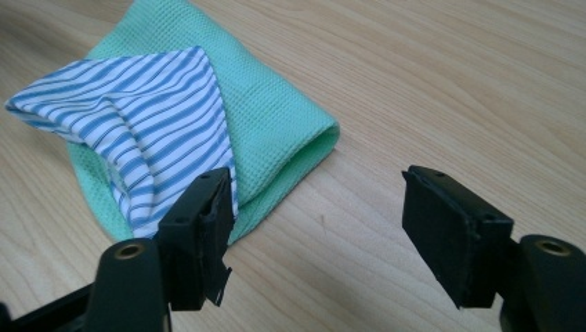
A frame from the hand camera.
Can you see a striped cloth?
Yes
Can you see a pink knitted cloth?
No
